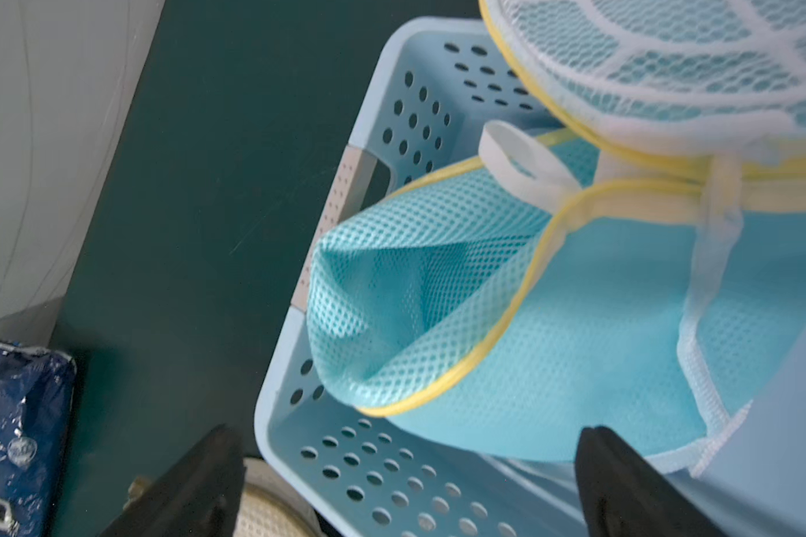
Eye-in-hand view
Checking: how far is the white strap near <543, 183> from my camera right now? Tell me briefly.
About 4.9 inches.

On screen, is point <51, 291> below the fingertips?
No.

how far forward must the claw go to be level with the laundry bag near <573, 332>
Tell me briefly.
Approximately 2.2 inches.

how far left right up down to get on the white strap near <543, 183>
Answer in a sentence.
The move is 1.7 inches right and 1.7 inches up.

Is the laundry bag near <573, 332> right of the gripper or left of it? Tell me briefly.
Right, I think.

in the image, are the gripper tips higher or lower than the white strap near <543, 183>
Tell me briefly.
In the image, the gripper tips appear lower than the white strap near <543, 183>.

